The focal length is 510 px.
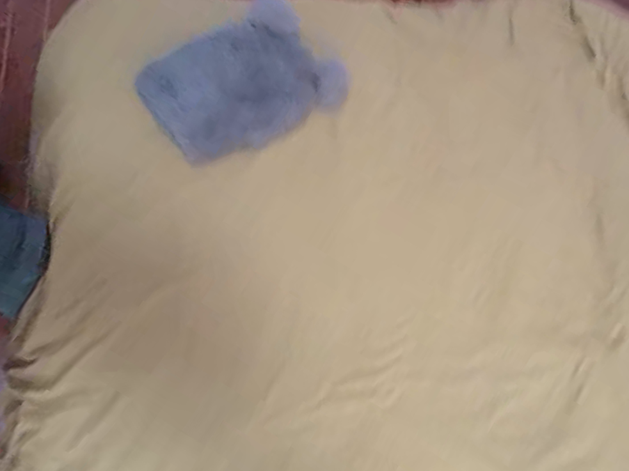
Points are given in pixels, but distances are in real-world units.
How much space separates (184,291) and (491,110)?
61.5 cm

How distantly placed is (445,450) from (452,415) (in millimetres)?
51

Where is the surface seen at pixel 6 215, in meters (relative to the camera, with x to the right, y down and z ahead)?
(-0.464, -0.030, 0.772)

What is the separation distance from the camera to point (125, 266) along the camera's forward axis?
81.3cm

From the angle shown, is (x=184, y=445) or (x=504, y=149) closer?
(x=184, y=445)

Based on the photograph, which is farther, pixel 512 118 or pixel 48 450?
pixel 512 118

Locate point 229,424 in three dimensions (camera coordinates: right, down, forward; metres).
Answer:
(-0.128, 0.285, 0.771)

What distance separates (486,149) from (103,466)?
781 mm

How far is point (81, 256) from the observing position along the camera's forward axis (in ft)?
2.630

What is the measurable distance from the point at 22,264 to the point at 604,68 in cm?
100.8

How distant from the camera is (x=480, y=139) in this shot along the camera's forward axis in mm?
884

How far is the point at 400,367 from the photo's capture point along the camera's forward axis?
0.790 metres

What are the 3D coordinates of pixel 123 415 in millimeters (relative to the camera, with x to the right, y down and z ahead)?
(-283, 268, 761)

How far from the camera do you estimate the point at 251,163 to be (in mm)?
854

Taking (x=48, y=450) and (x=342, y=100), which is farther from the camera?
(x=342, y=100)

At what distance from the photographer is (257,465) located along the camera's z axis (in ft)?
2.454

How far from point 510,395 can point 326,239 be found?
0.377 metres

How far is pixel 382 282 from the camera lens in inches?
32.79

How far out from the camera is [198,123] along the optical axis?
0.799 meters

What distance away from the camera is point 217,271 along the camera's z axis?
0.829m

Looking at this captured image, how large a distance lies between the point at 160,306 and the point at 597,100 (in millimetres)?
820
